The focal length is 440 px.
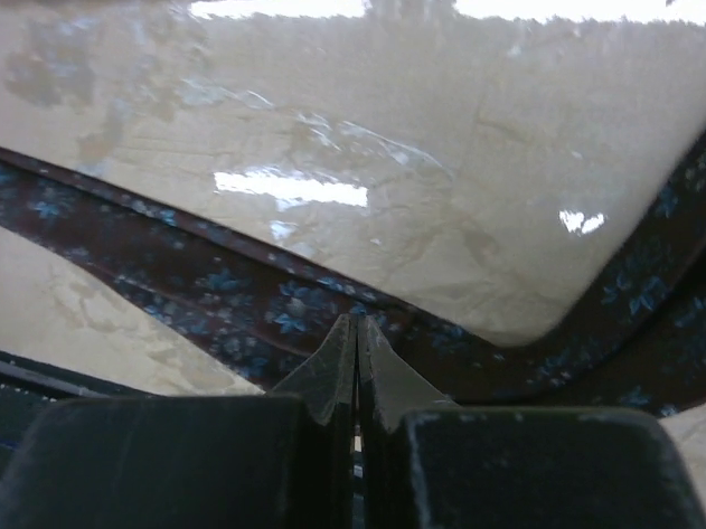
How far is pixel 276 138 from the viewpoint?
19.1 centimetres

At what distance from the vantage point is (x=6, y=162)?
0.819ft

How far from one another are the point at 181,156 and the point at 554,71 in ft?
0.534

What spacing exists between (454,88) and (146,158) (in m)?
0.151

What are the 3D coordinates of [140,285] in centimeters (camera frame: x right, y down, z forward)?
(-11.3, 1.1, 23.6)

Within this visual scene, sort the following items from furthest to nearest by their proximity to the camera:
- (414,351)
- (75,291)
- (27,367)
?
(27,367), (75,291), (414,351)

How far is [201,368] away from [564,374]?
0.637ft

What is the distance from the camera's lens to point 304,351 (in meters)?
0.210

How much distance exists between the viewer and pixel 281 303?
213 millimetres

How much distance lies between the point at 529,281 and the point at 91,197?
0.739 ft

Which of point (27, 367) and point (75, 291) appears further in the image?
point (27, 367)

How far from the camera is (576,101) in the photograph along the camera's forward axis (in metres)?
0.150

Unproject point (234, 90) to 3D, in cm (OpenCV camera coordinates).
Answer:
(-5.1, -7.5, 19.0)

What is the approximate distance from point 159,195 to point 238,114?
6.4 cm

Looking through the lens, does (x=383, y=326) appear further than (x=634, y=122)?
Yes

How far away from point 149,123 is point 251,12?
7.4 centimetres

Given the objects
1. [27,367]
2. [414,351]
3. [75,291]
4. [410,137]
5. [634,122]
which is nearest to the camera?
[634,122]

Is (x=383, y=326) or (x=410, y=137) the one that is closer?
(x=410, y=137)

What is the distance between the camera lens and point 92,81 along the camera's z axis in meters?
0.212

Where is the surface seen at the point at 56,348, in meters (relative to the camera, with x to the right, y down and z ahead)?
(-0.201, 0.057, 0.298)

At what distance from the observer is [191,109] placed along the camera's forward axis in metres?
0.200

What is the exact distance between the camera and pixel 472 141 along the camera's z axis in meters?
0.165

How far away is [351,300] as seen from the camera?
8.08 inches
